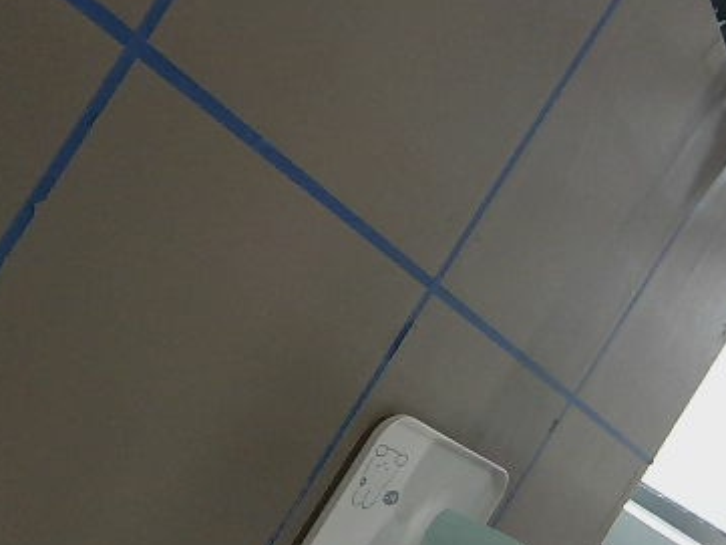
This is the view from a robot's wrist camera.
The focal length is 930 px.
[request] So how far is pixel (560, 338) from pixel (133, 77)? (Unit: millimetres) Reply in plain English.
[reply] My estimate is 664 millimetres.
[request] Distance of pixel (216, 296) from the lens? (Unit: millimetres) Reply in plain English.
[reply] Maybe 624 millimetres.
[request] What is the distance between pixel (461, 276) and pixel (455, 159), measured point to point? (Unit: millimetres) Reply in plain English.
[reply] Straight line: 125 millimetres.
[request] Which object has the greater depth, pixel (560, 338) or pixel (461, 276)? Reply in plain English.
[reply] It's pixel (560, 338).
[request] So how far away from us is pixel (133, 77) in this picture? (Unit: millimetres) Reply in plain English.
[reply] The depth is 504 millimetres.
